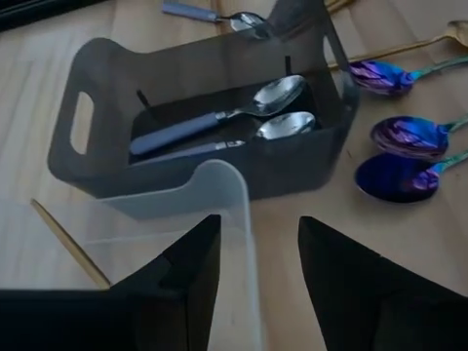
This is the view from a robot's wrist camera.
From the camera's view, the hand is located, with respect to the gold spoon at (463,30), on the left.
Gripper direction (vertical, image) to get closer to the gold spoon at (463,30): up.
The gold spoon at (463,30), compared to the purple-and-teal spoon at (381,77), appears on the right side in the image.
